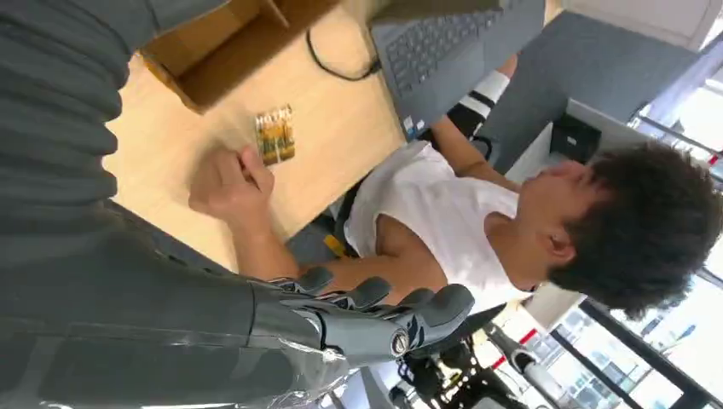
> Let me know the depth of pixel (462, 271). Report lengths in mm. Format: JSON
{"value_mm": 621}
> From the camera, how far is pixel (425, 229)? Report lengths in mm. Format: JSON
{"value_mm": 648}
> what's the real distance pixel (462, 271) to pixel (425, 229)
Report lengths in mm. Format: JSON
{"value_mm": 95}
> Nearer to camera: pixel (226, 194), or pixel (492, 281)? Format: JSON
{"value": "pixel (226, 194)"}
> I need to know: is pixel (228, 30) nearer the camera than pixel (427, 168) is? Format: JSON
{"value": true}
> What distance is pixel (485, 257) from the camera at? Report lengths in mm. Format: JSON
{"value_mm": 622}
